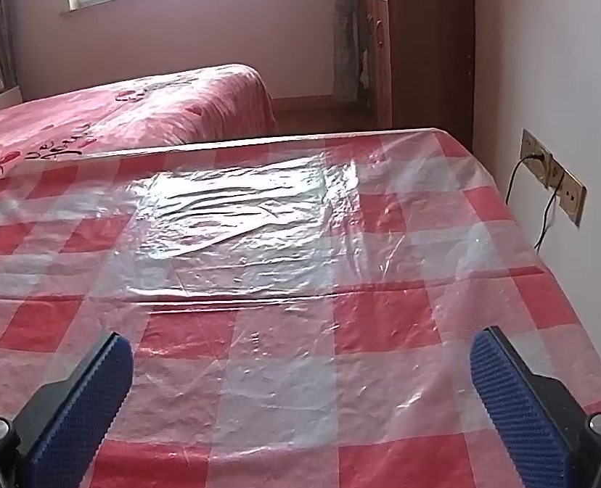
[request] Depth of the spot at pixel (589, 197) minus depth of the spot at pixel (400, 286)?
[reply] The spot at pixel (589, 197) sits deeper in the scene than the spot at pixel (400, 286), by 492 millimeters.
[request] Depth of the spot at pixel (309, 32) minus depth of the spot at pixel (467, 356)?
[reply] The spot at pixel (309, 32) sits deeper in the scene than the spot at pixel (467, 356), by 2177 millimeters.
[request] Depth of the spot at pixel (32, 359) minus depth of the spot at pixel (584, 428)?
[reply] The spot at pixel (32, 359) sits deeper in the scene than the spot at pixel (584, 428), by 173 millimeters.
[request] Guess how far the spot at pixel (101, 172) is from the lens.
[reply] The z-distance from the camera to the spot at pixel (101, 172) is 462 millimeters.
